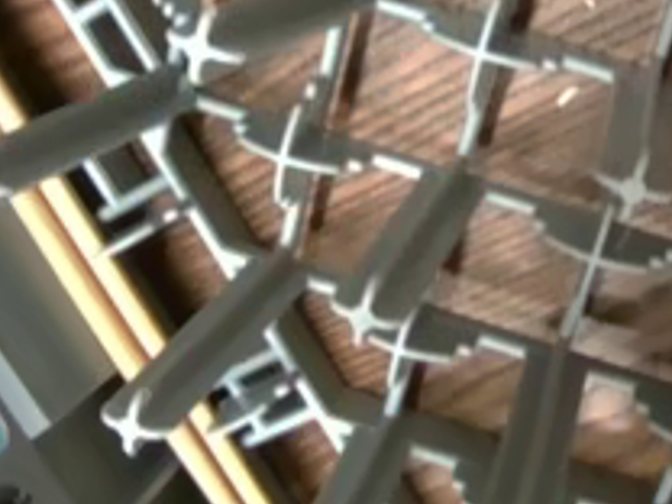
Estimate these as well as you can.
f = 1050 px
**Question:** What's the distance from my viewpoint to the spot at (179, 69)? Round it. Don't use digits.
**Answer:** twenty-six centimetres

**Question:** Need the closer of the spot at (218, 192) and the spot at (240, 318) to the camera.
**Answer:** the spot at (240, 318)

**Question:** Give the 3D distance separating the spot at (240, 318) and the spot at (476, 315). Round it. Don't use digits.
**Answer:** seven centimetres

**Question:** For this image, determine the depth of the spot at (40, 418). Round it. Don't use digits.
**Answer:** twenty-six centimetres

**Question:** What's the depth of the spot at (250, 208) in this frame? Round it. Don't use digits.
**Answer:** twenty-nine centimetres

**Question:** How far back from the lens is the spot at (476, 315)? Round it. Don't use digits.
**Answer:** twenty-eight centimetres

